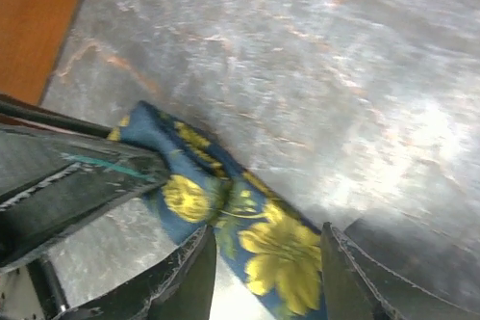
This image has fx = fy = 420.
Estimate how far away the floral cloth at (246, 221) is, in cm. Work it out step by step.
True span ≈ 3.5 cm
Edge pixels: (220, 253), (272, 192)
Span in the image = √((272 - 220)² + (253 - 192)²) = 80 px
Distance from the camera = focal length · true span / span in the image = 420 · 3.5 / 80 = 18.4 cm
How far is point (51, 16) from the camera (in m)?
0.260
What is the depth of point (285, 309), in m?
0.160
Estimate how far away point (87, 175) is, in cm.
17.4
